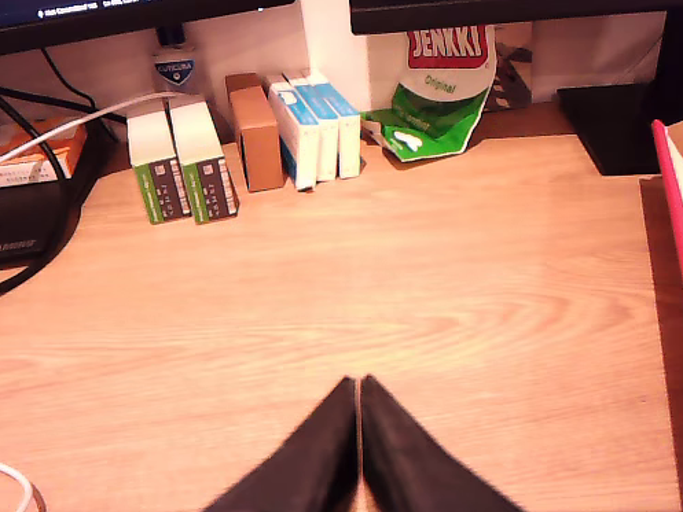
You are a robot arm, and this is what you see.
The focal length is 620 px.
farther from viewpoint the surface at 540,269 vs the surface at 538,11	the surface at 538,11
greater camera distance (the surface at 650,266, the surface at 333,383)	the surface at 650,266
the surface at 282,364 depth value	13 inches
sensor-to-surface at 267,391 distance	12 inches
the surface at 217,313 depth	14 inches
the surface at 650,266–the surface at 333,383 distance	8 inches
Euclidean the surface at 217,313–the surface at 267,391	3 inches
